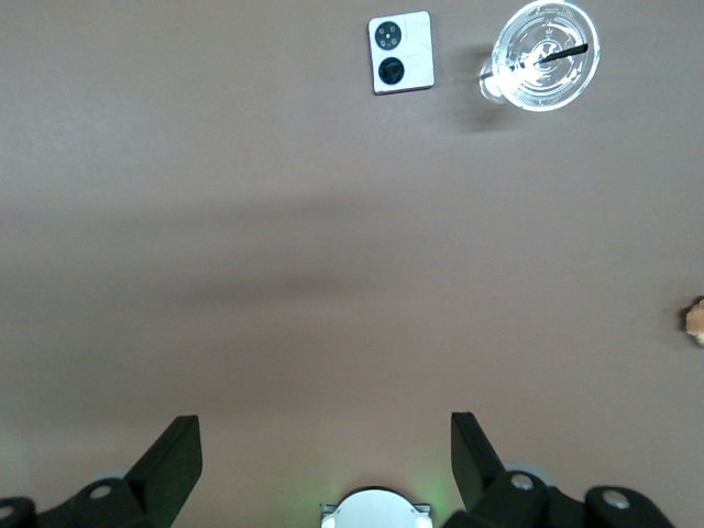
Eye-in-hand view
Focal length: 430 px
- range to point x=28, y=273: 63.8 centimeters
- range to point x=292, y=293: 62.4 centimeters
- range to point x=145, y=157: 58.0 centimeters
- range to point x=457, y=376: 64.6 centimeters
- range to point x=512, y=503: 9.7 centimeters
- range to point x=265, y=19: 52.6 centimeters
